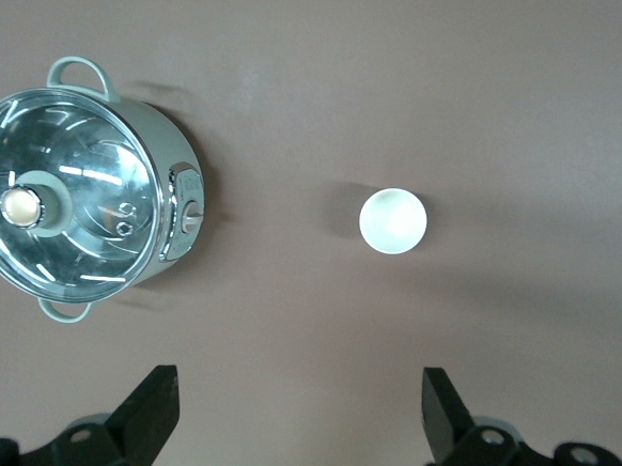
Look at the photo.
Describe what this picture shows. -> An electric cooking pot with a clear lid and a small round white object sit on a plain beige-grey surface, with two black gripper fingers at the bottom edge.
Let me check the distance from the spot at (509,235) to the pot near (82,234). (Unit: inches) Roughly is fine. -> 22
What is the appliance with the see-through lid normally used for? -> cooking food
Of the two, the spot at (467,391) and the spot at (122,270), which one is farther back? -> spot at (467,391)
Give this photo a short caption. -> Electric pot and round white object
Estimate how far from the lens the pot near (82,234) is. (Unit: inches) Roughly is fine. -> 21
